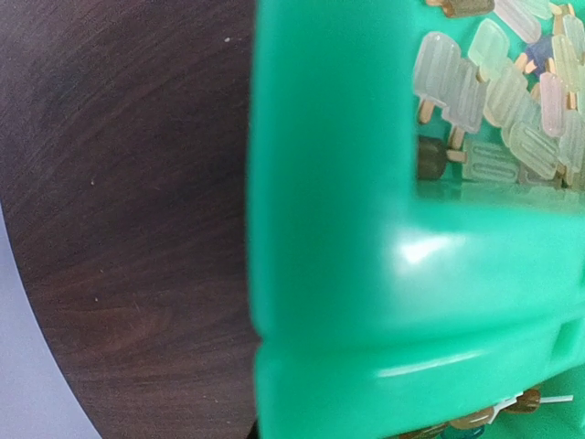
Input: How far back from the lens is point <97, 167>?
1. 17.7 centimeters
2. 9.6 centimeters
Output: 1
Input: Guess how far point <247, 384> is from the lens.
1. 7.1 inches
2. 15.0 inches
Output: 1
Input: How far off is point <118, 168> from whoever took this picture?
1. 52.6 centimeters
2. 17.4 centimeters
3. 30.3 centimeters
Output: 2
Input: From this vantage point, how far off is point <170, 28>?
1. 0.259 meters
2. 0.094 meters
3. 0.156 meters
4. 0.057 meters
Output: 3
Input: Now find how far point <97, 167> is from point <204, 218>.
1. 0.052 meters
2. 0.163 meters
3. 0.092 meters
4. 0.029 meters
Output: 3
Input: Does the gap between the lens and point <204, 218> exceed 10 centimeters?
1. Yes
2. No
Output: 1
